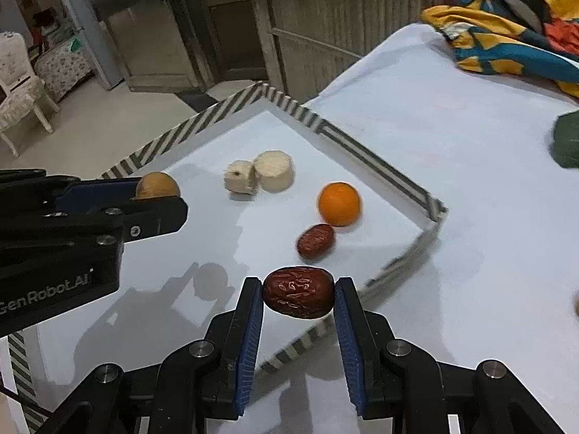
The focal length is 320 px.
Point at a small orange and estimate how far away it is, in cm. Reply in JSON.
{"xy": [339, 201], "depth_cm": 21.7}
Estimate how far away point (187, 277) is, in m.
0.225
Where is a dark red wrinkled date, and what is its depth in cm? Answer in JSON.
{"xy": [293, 291], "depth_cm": 11.3}
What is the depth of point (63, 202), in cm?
12.9
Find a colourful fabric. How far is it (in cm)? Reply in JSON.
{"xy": [488, 35], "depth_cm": 29.6}
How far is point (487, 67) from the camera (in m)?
0.320
